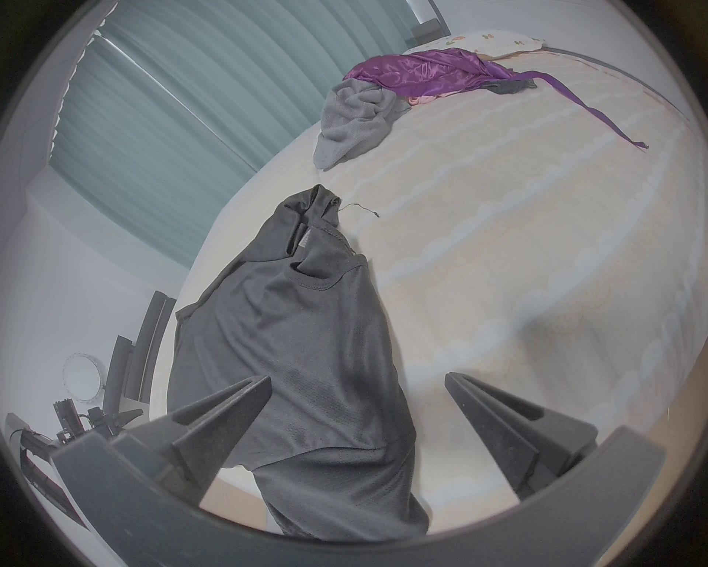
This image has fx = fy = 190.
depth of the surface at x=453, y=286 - 12.4 cm
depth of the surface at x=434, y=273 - 13.7 cm
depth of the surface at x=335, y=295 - 16.9 cm
